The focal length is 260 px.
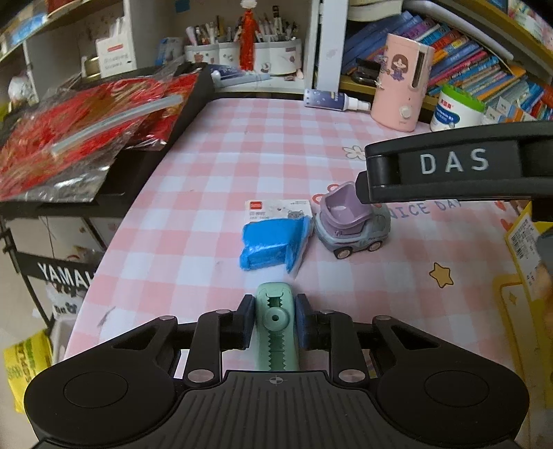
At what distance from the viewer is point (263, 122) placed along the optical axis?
0.354 metres

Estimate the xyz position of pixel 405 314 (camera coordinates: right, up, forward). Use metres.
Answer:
(0.094, -0.056, 0.168)

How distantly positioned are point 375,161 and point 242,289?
5.15 inches

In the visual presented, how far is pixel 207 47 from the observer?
1.561 feet

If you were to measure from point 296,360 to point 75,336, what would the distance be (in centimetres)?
16.3

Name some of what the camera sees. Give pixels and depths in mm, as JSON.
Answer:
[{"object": "green clip", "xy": [277, 328], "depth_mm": 129}]

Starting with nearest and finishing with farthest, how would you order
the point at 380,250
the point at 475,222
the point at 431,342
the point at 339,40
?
1. the point at 431,342
2. the point at 380,250
3. the point at 475,222
4. the point at 339,40

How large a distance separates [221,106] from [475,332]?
1.544 feet

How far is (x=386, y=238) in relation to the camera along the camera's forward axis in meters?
0.198

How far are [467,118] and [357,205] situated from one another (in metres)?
0.351

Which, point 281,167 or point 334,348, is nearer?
point 334,348

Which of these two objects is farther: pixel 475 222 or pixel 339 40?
pixel 339 40

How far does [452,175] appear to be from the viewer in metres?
0.055

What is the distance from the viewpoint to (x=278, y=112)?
0.383 m

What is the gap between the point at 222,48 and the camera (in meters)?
0.488

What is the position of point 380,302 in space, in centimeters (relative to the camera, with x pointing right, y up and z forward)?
(7.5, -4.7, 17.4)

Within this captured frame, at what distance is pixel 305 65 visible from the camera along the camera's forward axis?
1.545 feet

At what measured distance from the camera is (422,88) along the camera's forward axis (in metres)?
0.314
